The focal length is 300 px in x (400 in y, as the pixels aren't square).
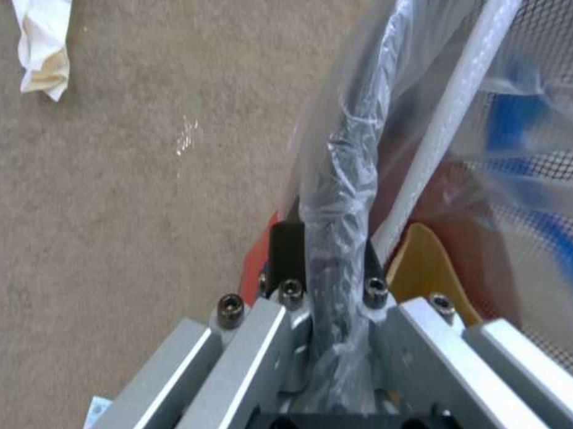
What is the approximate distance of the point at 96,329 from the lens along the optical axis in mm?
350

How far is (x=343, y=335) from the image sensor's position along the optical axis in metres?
0.088

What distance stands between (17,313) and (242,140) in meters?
0.332

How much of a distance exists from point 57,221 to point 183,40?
0.299 metres

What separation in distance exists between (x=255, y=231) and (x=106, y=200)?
0.204m

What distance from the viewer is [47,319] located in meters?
0.338

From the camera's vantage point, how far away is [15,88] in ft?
1.329

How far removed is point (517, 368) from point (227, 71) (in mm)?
540

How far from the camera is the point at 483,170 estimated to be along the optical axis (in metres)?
0.201

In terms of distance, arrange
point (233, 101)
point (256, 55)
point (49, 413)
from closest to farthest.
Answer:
point (49, 413) < point (233, 101) < point (256, 55)

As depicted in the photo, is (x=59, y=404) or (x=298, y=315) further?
(x=59, y=404)

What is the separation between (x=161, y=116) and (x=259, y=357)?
0.458m

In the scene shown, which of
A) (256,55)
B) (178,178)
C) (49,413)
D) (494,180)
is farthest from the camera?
(256,55)

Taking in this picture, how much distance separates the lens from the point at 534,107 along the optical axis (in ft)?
0.558

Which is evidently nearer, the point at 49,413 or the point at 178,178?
the point at 49,413

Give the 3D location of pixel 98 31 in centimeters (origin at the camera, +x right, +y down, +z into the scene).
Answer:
(-29.6, -21.6, 47.5)

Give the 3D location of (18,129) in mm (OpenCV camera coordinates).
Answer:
(-348, -83, 390)

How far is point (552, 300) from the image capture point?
18.7 cm

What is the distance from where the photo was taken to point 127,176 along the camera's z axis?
41.9cm

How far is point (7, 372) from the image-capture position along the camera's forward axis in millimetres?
312

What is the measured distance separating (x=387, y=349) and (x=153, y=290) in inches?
14.16

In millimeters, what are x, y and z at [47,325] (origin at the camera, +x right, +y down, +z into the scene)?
(-267, 94, 336)
